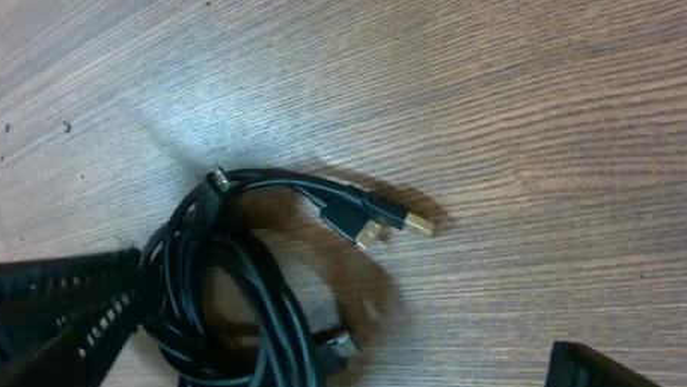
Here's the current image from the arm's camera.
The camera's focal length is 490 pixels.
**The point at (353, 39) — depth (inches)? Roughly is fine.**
Estimated at 9 inches.

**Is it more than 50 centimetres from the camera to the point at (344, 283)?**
No.

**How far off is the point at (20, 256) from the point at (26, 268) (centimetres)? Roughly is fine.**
Approximately 14 centimetres.

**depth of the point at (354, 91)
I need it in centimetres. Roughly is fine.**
About 22 centimetres from the camera.

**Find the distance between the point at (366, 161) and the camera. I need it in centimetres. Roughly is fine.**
It's about 22 centimetres away.

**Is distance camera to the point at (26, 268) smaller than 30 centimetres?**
Yes.

